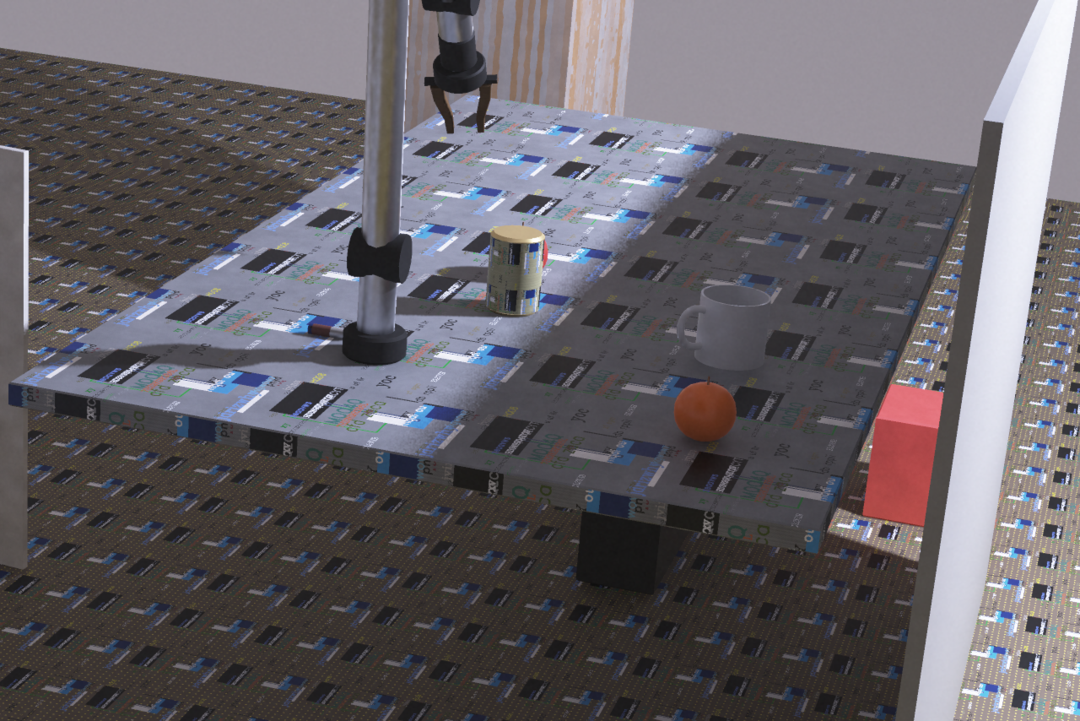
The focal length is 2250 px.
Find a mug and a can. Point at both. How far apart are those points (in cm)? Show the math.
Mug: pixel (729, 327), depth ≈ 290.1 cm
Can: pixel (515, 270), depth ≈ 303.0 cm
Gap in the image plane ≈ 28.8 cm
Depth gap = 303.0 − 290.1 = 12.9 cm
Total distance = √(gap in the image plane² + depth gap²) = √(28.8² + 12.9²) = 31.6 cm
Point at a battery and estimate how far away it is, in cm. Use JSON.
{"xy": [325, 331], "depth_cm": 291.0}
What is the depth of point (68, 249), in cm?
588.7
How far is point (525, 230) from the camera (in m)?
3.06
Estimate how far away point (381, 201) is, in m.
2.77
